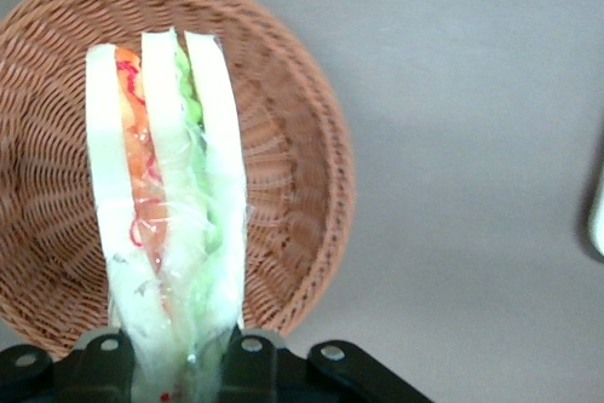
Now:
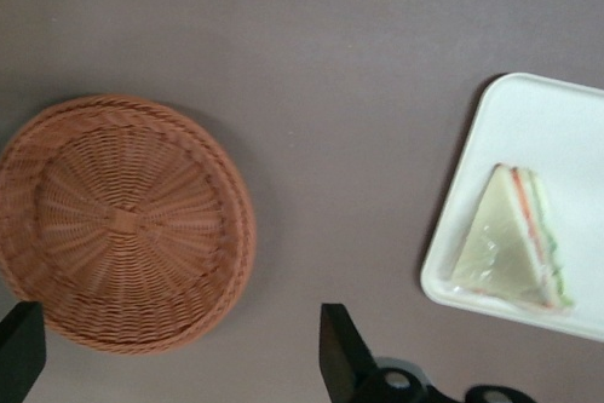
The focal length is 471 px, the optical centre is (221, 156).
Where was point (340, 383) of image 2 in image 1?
on the gripper
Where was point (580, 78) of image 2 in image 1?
out of view
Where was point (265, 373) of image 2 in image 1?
hidden
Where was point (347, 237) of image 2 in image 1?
[475, 182]
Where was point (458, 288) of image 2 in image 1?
out of view
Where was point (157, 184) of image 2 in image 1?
hidden
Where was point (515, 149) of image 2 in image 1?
out of view
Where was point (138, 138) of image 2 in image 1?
hidden
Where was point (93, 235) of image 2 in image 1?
hidden
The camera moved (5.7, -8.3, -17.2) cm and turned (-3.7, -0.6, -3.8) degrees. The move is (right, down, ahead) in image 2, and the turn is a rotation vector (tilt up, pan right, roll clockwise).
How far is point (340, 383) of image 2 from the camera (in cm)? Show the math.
In image 1: it moves with the camera, so can't triangulate
Estimated depth ≈ 12.2 cm
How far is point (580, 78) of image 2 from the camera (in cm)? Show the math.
In image 1: out of view, so can't triangulate
Estimated depth ≈ 47.9 cm
